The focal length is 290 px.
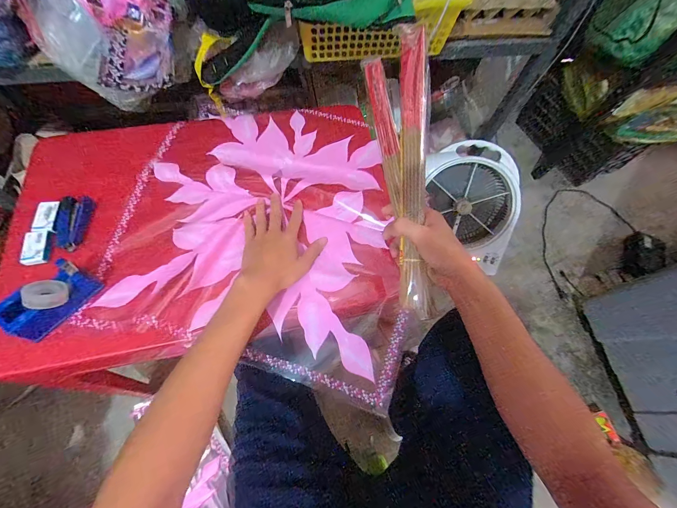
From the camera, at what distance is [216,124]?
0.571 m

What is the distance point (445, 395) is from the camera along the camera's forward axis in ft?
1.476

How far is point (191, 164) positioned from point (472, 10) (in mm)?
689

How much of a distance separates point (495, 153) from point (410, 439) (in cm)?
79.4

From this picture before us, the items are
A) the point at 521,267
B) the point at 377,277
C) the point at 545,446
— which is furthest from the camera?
the point at 521,267

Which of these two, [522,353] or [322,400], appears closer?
[522,353]

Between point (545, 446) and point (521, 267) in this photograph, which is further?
point (521, 267)

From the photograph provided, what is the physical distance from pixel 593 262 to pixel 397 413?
3.669 feet

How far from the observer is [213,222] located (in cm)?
48.8

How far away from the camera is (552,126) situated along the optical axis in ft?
3.808

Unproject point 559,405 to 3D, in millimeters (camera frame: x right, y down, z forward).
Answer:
(249, 170, 324)

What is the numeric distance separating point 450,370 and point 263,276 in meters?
0.319

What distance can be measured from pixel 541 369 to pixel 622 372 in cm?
84.9

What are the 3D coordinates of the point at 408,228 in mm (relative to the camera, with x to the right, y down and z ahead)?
(91, -33, 372)

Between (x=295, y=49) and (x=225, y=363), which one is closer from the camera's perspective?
(x=225, y=363)

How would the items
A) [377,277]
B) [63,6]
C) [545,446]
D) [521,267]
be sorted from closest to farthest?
[545,446] < [377,277] < [63,6] < [521,267]

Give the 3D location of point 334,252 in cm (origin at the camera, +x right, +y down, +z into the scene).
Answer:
(-0.7, -0.3, 47.4)

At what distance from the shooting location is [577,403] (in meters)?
0.323

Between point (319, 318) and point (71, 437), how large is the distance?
84.9 cm

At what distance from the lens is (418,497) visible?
0.433 m

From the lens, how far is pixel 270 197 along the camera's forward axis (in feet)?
1.680

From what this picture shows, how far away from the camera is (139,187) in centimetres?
50.3

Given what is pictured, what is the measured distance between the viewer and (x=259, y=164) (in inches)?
21.24
